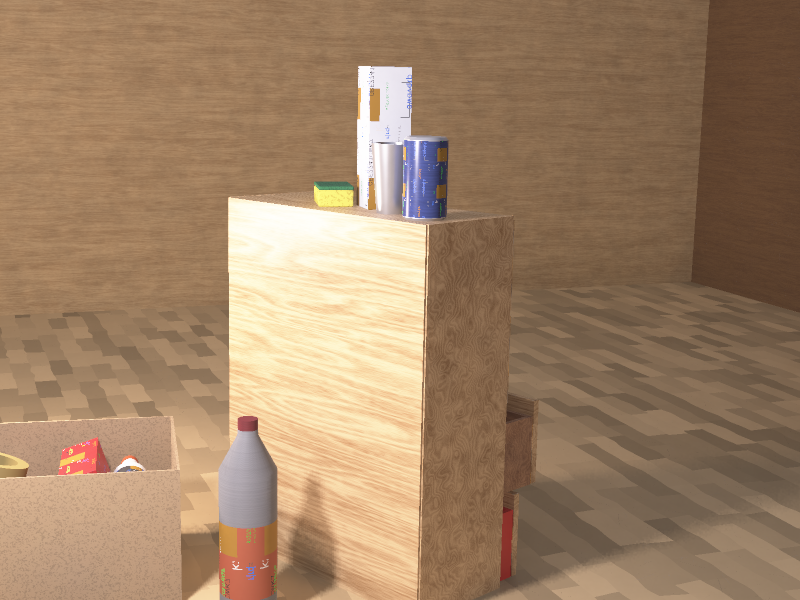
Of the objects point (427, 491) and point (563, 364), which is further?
point (563, 364)

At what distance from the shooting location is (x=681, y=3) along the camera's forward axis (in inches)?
187.18

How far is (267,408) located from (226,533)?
294 millimetres

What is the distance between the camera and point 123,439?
6.957 feet

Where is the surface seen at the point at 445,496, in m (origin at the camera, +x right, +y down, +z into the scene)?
(0.069, 0.300, 1.844)

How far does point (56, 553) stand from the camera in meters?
1.831

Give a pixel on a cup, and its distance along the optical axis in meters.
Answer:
(388, 176), 1.835 meters

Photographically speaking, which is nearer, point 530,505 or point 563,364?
point 530,505

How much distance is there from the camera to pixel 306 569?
2.020 m

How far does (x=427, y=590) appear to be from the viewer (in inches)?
72.69

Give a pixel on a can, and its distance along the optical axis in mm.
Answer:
(425, 178), 1760 mm

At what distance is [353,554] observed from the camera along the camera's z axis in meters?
1.929

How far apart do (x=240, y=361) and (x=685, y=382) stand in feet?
5.412

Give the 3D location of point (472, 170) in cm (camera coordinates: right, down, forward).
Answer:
(27.4, -48.9, 456.2)

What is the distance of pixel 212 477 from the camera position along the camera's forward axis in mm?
2481

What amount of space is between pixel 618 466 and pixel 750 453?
0.335 m

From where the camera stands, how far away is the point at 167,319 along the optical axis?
403.8 centimetres

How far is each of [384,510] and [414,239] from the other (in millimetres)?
430

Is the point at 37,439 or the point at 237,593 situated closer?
the point at 237,593
